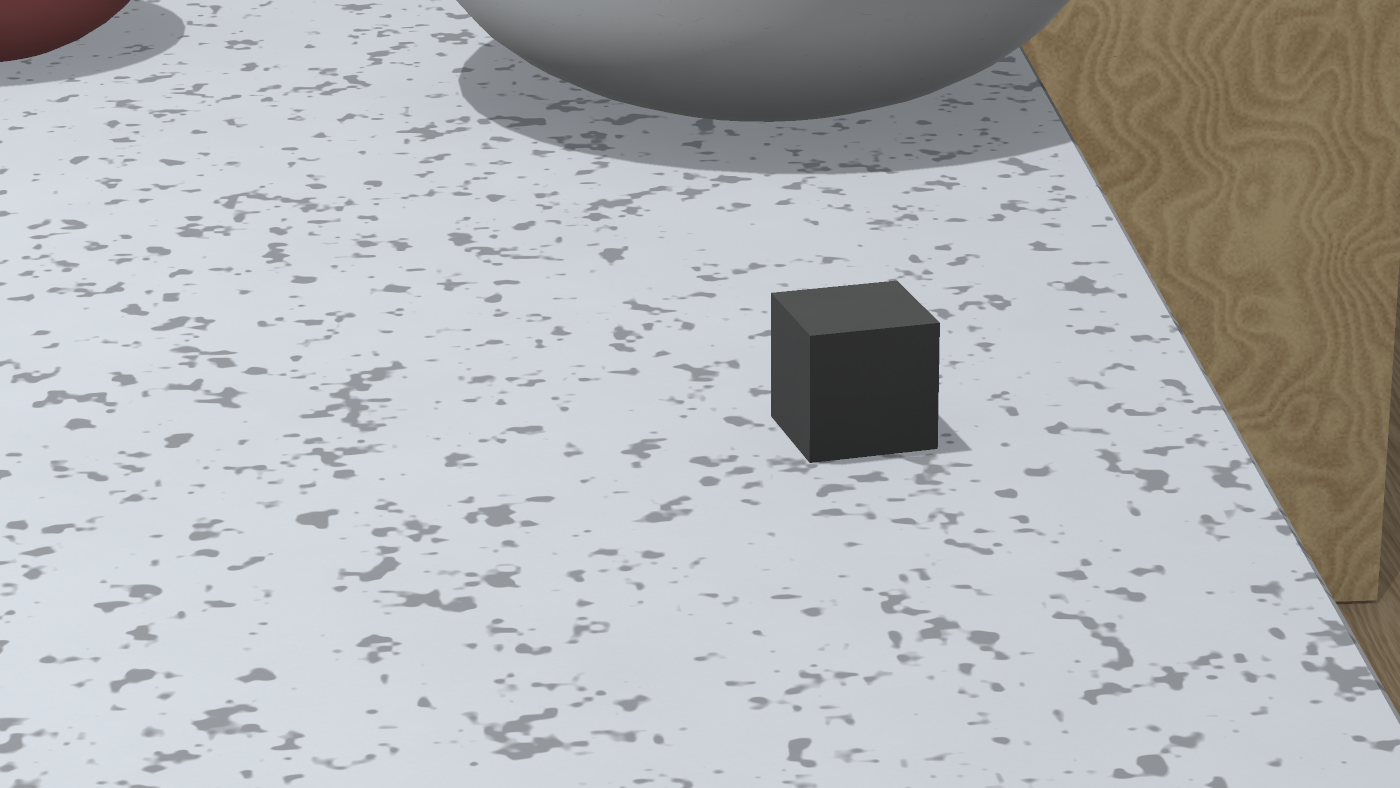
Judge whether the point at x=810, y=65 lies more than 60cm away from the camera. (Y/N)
Y

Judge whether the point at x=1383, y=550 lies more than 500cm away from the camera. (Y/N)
N

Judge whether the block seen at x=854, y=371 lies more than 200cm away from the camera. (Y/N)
N

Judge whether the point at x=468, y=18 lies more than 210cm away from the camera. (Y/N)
N

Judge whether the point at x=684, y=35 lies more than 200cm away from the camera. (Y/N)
N

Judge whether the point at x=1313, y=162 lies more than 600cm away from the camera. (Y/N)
N

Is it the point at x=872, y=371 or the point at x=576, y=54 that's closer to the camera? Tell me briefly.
The point at x=872, y=371, it seems.

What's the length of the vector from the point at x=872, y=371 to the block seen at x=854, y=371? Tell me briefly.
Roughly 0.4cm.

